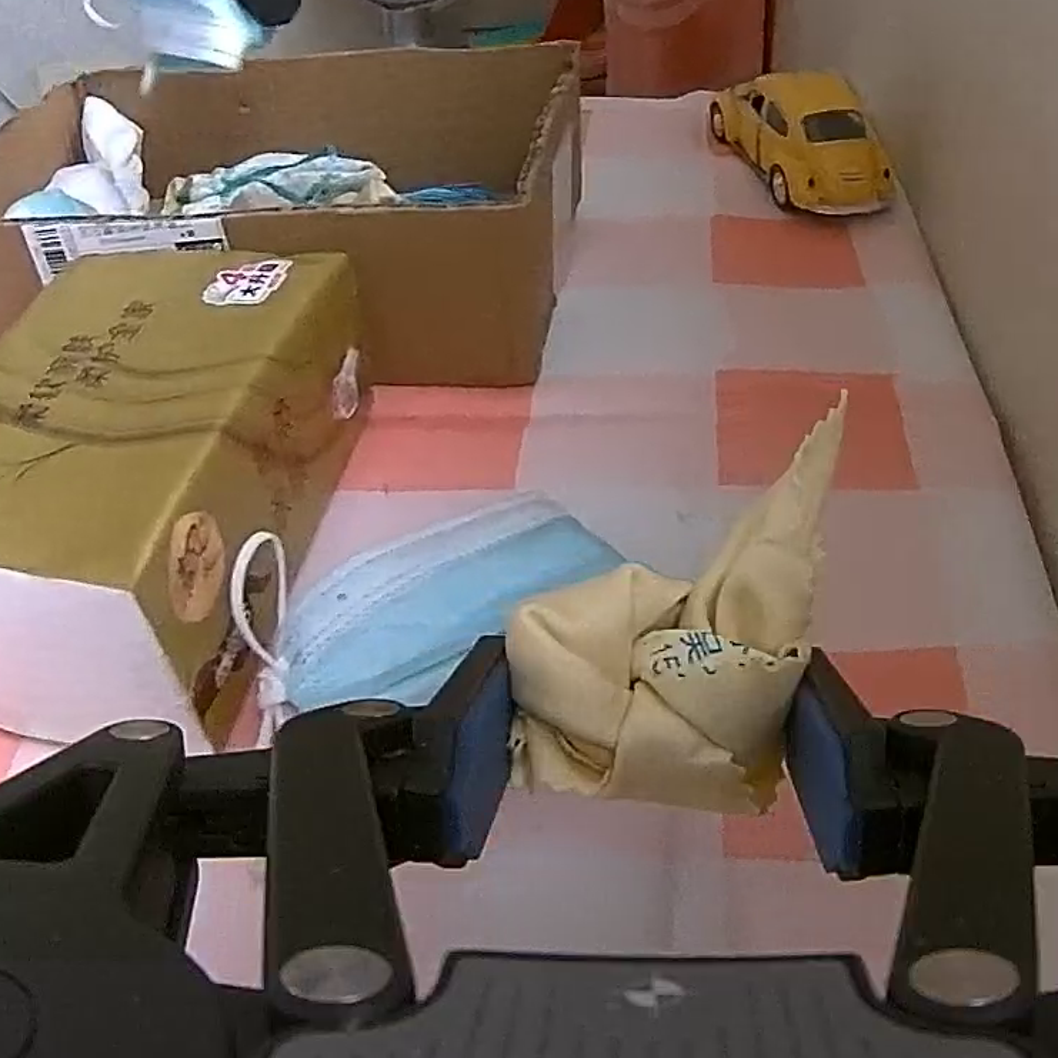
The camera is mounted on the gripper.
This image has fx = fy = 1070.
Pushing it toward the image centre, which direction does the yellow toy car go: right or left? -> left
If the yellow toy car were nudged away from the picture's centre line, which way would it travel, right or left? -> right
